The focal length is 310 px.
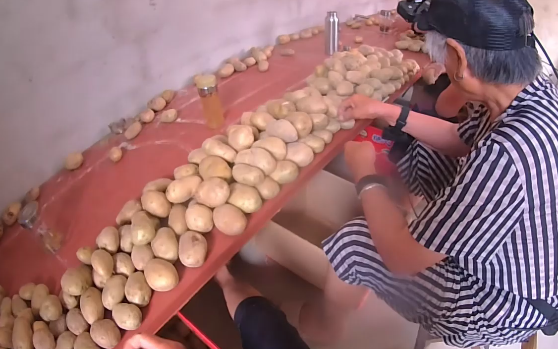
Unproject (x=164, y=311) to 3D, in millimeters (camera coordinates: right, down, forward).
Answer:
(-224, 256, 512)

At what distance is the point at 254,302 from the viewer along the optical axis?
0.663 metres

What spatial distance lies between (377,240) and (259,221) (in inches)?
10.41

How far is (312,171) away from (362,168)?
0.189m

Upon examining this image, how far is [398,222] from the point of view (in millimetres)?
502

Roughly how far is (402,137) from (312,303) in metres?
0.534

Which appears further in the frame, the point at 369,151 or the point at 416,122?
the point at 416,122

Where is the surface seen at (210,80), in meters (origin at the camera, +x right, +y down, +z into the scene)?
(-0.203, -0.279, 0.856)

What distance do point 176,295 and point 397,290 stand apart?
0.427m

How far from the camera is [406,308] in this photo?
1.734 feet

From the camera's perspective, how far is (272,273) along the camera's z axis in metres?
0.985

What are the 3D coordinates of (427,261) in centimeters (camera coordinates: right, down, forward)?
(26.5, 15.2, 48.3)

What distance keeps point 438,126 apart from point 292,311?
2.198 feet

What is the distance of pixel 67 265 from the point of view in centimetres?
58.4

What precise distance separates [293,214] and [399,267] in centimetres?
67.8

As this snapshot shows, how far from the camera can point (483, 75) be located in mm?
377

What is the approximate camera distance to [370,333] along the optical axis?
2.682 feet

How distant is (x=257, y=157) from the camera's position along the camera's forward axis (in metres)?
0.690

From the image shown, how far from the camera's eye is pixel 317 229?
43.36 inches
